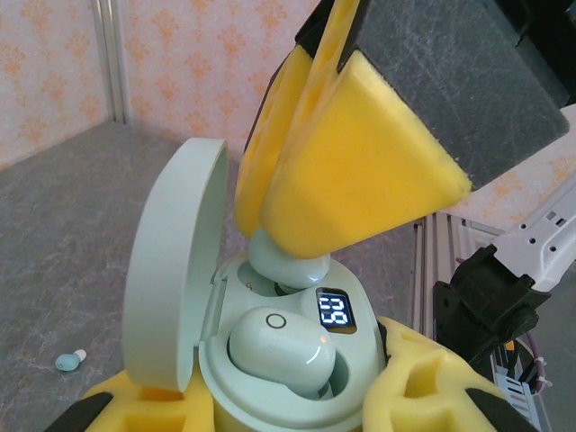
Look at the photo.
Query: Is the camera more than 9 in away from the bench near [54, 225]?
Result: yes
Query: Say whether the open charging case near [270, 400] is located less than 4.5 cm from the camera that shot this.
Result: no
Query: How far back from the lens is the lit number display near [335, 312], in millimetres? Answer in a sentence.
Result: The estimated depth of the lit number display near [335, 312] from the camera is 82 mm.
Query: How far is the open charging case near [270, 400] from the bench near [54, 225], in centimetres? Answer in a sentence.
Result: The 3D distance between the open charging case near [270, 400] and the bench near [54, 225] comes to 57.0 cm.
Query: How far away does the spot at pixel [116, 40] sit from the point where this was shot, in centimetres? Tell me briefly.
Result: The depth of the spot at pixel [116, 40] is 72.6 cm.
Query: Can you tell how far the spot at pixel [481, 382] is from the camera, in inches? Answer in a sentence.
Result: From the viewpoint of this photo, the spot at pixel [481, 382] is 2.5 in away.
